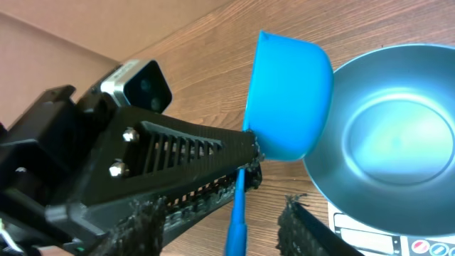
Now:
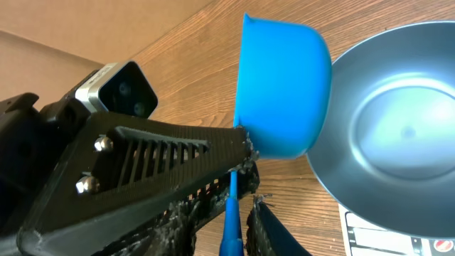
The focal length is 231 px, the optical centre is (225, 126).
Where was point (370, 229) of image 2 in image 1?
[355, 230]
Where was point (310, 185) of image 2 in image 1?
[303, 187]
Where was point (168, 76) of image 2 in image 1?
[172, 74]
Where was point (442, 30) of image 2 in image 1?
[430, 53]
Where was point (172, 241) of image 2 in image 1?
on the gripper
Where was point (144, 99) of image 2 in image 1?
[160, 95]
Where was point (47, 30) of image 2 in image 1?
[57, 20]
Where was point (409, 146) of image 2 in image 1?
[397, 155]
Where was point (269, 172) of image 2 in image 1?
[266, 172]
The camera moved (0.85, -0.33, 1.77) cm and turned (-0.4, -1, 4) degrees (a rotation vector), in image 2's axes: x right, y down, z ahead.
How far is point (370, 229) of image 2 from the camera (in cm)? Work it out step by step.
Same point in image 1: (355, 230)
Lens distortion: small
Without the rotation = (355, 230) rotated by (0.4, 1, -4) degrees = (367, 220)
Shift in y = 220 - 229 = -9 px, too small to triangulate
Depth: about 25.9 cm
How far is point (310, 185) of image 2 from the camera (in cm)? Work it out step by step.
Same point in image 1: (303, 187)
Lens distortion: small
Without the rotation = (303, 187) rotated by (0.4, 1, -4) degrees = (311, 180)
Shift in y = 180 - 185 = -5 px, too small to triangulate
Depth: about 32.4 cm
